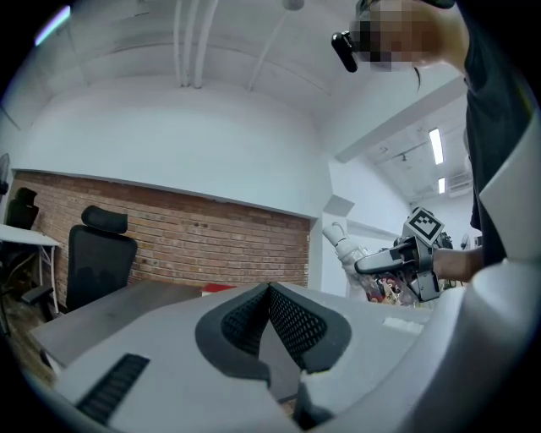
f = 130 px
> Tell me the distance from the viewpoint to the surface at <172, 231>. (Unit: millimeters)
899 millimeters
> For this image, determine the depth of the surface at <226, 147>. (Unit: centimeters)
109.5 centimeters
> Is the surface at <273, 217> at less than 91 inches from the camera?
yes
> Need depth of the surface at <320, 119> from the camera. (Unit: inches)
66.4 inches
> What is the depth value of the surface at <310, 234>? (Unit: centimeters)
144.1 centimeters
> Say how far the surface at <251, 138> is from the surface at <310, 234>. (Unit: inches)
49.7 inches
